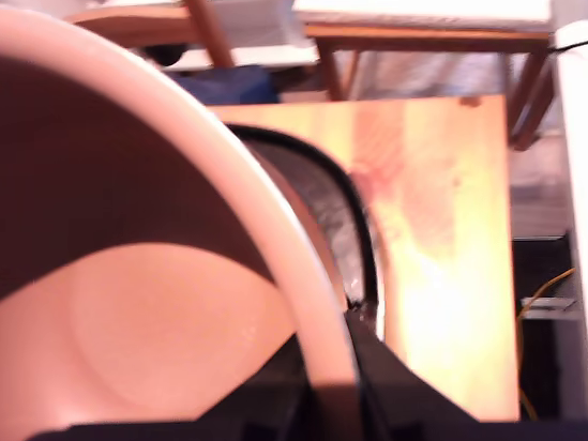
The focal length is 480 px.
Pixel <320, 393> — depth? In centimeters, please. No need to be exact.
about 9 centimeters

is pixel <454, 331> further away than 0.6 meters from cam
nope

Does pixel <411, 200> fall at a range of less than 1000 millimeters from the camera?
yep

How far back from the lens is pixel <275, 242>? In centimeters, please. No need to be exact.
about 9 centimeters

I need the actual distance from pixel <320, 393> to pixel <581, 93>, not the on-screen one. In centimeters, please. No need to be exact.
about 44 centimeters

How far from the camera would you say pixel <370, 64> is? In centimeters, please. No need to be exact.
about 125 centimeters

